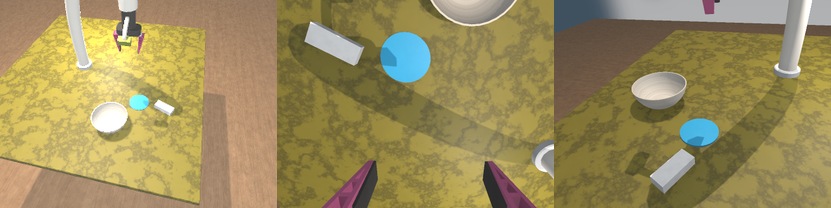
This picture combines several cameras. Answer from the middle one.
**Forward distance along the gripper's axis, fingertips to the block? Round it.**
approx. 25 cm

**How far do I need to slide sideways to line up with the block? Round it.**
18 cm left

**As seen by the hand camera, should the hand move up or down to line up on the block?**
up

